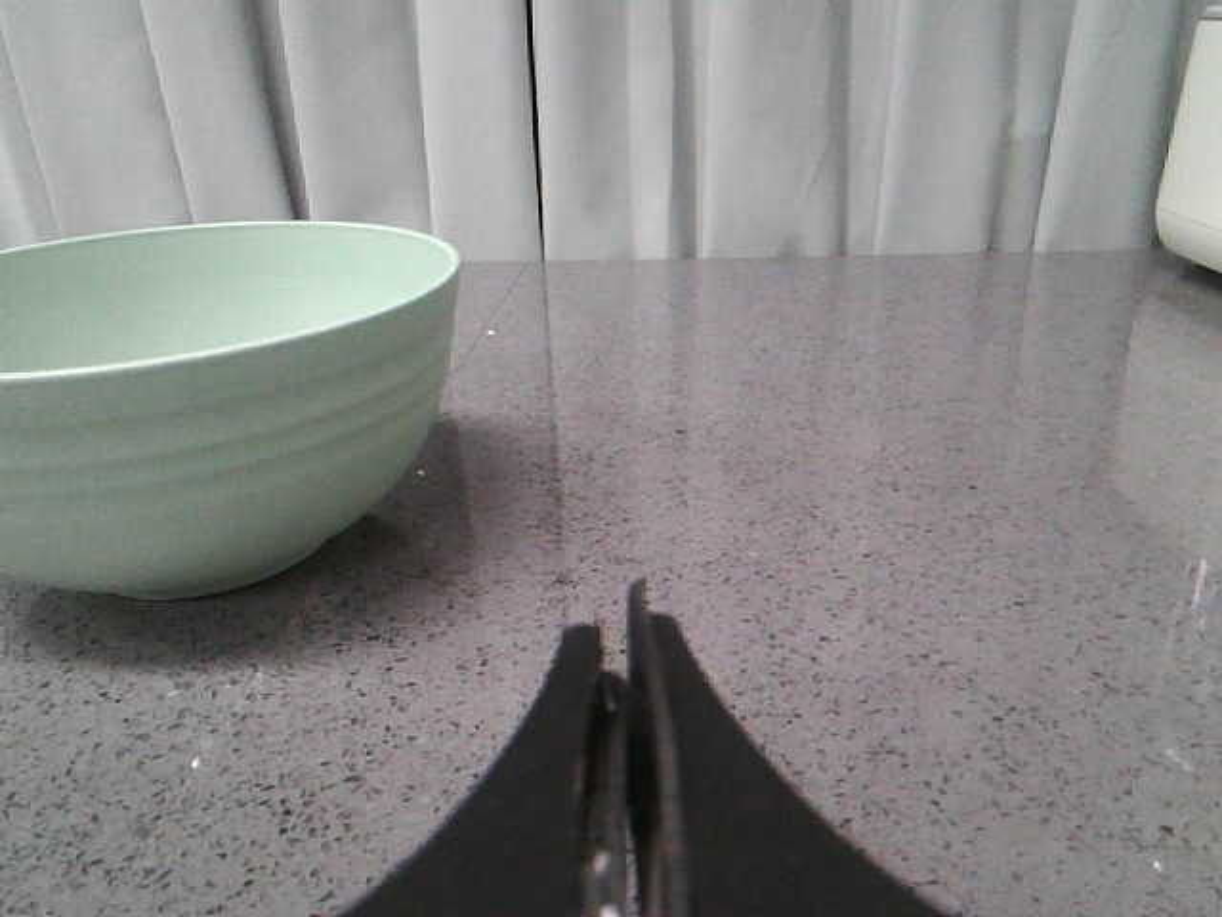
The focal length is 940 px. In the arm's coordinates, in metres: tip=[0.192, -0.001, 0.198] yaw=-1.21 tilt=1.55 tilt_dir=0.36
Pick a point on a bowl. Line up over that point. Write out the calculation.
Bowl: at (201, 409)
Where the gripper would land: below the image
Error right in the image ≈ -0.104 m
Error up in the image ≈ 0.123 m
Image right, in the arm's axes = (cos(yaw), sin(yaw)) = (cos(-1.21), sin(-1.21)) = (0.353, -0.936)
Image up, in the arm's axes = (-sin(yaw), cos(yaw)) = (0.936, 0.353)
Move = error right * image right + error up * image up = -0.104 * (0.353, -0.936) + 0.123 * (0.936, 0.353) = (0.078, 0.141) m
New position = tip + move = (0.192, -0.001) + (0.078, 0.141) = (0.270, 0.140) m
Distance to move = sqrt(0.078^2 + 0.141^2) = 0.161 m
Lined up before moving (within 0.02 m)? 0.161 >= 0.02, so no
